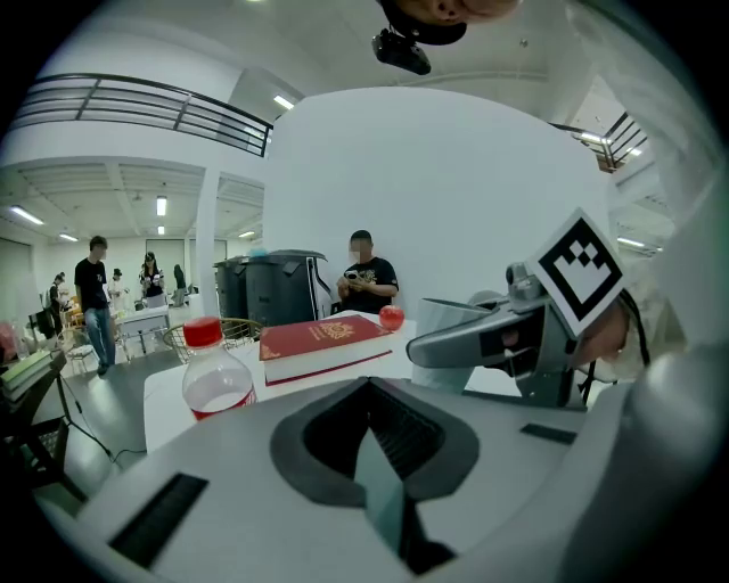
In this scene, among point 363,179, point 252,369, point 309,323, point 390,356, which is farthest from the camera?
point 363,179

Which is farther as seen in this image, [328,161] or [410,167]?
[328,161]

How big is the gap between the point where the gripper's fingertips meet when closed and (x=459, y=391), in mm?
101

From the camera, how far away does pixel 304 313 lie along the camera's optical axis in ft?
4.34

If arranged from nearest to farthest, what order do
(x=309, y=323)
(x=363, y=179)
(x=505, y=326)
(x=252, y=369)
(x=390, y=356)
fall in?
(x=505, y=326)
(x=252, y=369)
(x=390, y=356)
(x=309, y=323)
(x=363, y=179)

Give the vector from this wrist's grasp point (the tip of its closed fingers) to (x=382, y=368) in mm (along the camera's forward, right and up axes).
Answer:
(215, 27, -99)

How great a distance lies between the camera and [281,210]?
2.06 m

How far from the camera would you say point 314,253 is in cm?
145.5

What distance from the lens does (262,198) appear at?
290.7 centimetres

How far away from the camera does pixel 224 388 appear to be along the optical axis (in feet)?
0.31

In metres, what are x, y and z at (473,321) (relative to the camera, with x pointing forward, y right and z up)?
(0.125, 0.088, -0.024)

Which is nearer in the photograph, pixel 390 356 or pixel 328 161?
pixel 390 356

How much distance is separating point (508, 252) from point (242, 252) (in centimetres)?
742.2

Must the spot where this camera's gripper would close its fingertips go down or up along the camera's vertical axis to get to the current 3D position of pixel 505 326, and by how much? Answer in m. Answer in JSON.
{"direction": "up", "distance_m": 0.029}

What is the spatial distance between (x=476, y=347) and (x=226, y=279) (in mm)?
2104

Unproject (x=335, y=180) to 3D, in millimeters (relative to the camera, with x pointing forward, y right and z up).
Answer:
(1612, -309, 1181)

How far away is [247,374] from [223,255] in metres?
7.14

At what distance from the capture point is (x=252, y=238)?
5647mm

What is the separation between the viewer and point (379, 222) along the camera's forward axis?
144.9 cm

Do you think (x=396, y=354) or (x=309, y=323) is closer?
(x=396, y=354)

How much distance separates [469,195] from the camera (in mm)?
1082

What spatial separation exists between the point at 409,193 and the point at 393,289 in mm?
825

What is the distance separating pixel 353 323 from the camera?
0.43 meters

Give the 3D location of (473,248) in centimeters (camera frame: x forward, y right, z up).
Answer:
(113.1, 80.3, 32.3)

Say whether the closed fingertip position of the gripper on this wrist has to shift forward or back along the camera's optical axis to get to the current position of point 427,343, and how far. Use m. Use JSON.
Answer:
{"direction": "forward", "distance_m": 0.019}

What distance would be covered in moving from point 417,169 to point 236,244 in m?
6.73

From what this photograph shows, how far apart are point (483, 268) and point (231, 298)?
2.34 m
